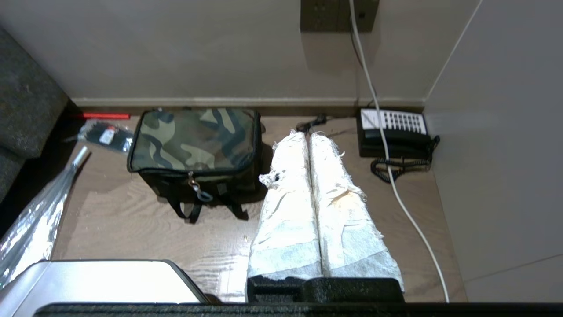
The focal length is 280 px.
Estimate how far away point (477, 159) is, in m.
0.639
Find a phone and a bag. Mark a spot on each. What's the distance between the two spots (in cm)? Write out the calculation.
Phone: pixel (393, 132), depth ≈ 84.6 cm
Bag: pixel (195, 141), depth ≈ 72.2 cm
Gap in the image plane ≈ 55.8 cm
Depth gap = 84.6 − 72.2 = 12.4 cm
Straight-line distance = √(gap in the image plane² + depth gap²) = √(55.8² + 12.4²) = 57.2 cm
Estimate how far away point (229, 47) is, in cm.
75.2
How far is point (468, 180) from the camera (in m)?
0.672
